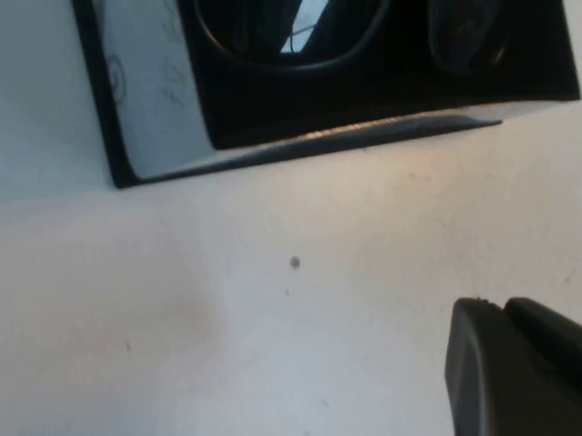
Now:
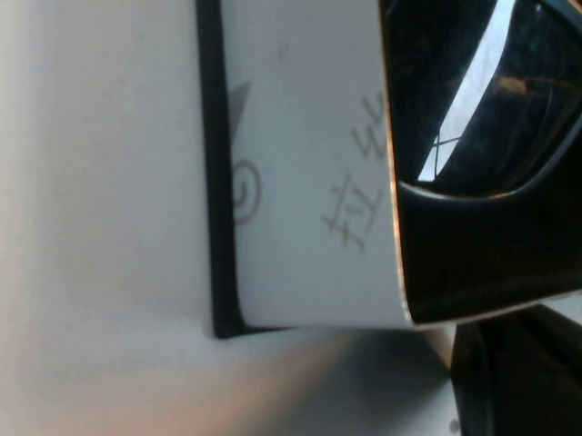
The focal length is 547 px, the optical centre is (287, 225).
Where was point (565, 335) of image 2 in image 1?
on the gripper
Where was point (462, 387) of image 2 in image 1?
on the gripper
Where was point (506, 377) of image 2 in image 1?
on the gripper
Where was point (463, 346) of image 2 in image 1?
on the gripper
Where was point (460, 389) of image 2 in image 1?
on the gripper
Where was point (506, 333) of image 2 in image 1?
on the gripper
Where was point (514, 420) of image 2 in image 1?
on the gripper
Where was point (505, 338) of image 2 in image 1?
on the gripper
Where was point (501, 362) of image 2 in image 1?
on the gripper
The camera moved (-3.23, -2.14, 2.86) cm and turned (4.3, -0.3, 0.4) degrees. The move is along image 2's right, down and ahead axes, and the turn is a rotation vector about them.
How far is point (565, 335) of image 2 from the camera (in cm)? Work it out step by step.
Match in image 1: it moves with the camera, so can't triangulate
Depth: about 9.3 cm
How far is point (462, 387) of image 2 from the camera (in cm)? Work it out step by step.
Match in image 1: it moves with the camera, so can't triangulate
Depth: about 10.5 cm
